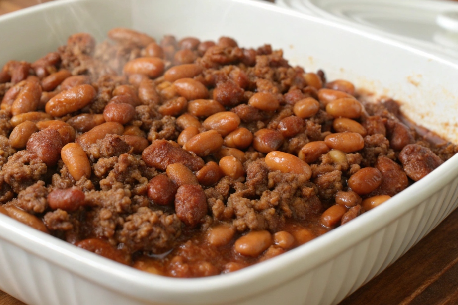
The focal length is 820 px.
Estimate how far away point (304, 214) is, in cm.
23.2
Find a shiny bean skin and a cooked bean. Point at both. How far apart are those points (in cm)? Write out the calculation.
Shiny bean skin: at (70, 100), depth ≈ 25.6 cm
Cooked bean: at (169, 156), depth ≈ 23.8 cm
Gap in the image plane ≈ 3.5 cm
Depth gap = 25.6 - 23.8 = 1.8 cm
Total distance = sqrt(gap in the image plane^2 + depth gap^2) = sqrt(3.5^2 + 1.8^2) = 3.9 cm
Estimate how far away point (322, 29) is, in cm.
29.9
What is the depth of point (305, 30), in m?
0.304
